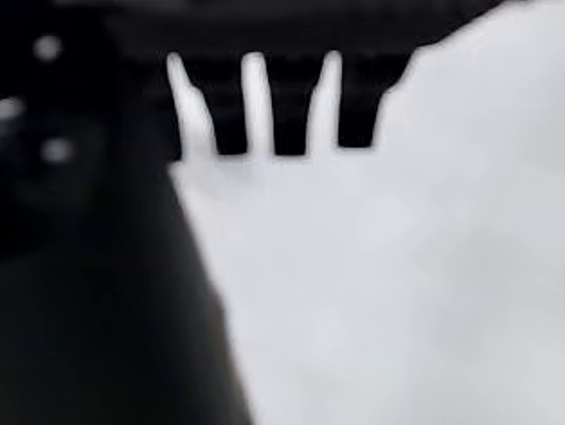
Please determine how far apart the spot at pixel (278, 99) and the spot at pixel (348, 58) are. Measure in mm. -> about 27 mm
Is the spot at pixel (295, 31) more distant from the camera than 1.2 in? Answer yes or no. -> yes
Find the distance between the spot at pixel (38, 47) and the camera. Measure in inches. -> about 2.1 in
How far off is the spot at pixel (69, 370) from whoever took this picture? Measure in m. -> about 0.063 m
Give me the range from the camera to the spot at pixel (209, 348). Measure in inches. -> about 2.9 in
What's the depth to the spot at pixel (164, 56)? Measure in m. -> about 0.076 m
